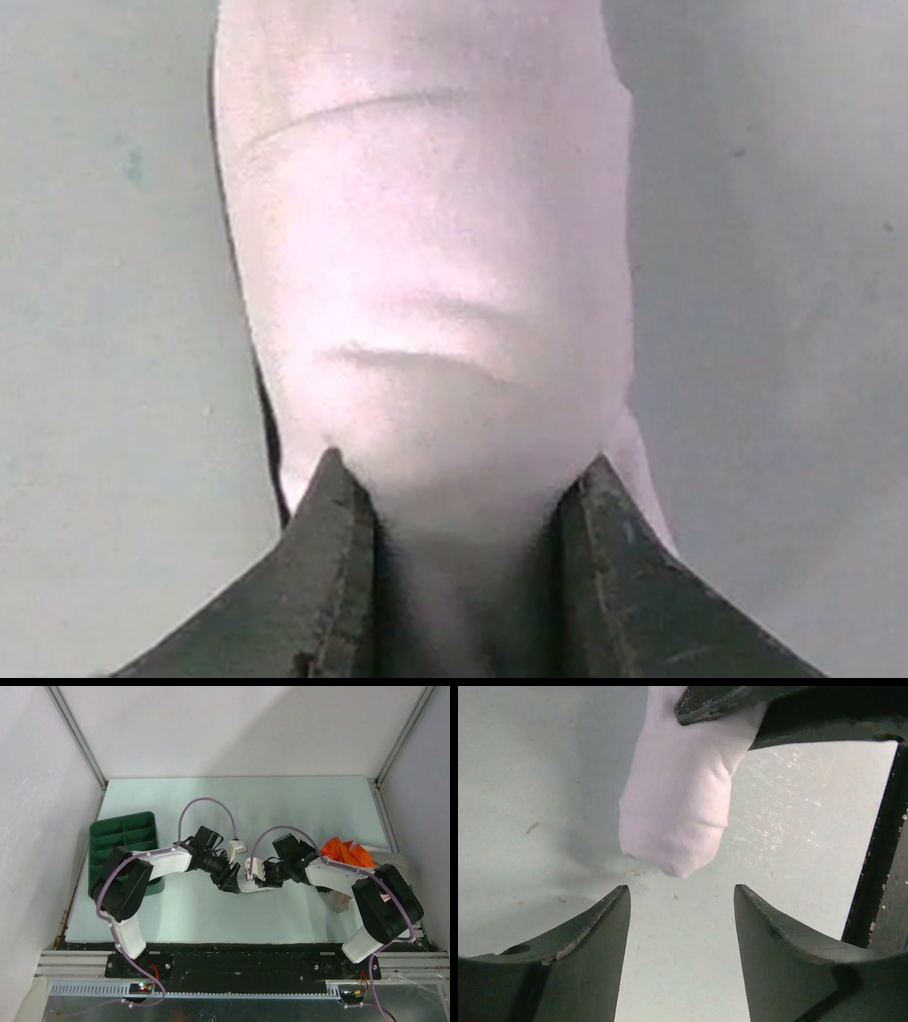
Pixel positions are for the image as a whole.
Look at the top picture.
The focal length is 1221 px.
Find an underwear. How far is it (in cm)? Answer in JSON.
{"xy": [437, 249], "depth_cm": 12.5}
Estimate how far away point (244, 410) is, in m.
0.17
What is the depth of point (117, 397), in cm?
16.3
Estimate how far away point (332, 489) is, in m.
0.12
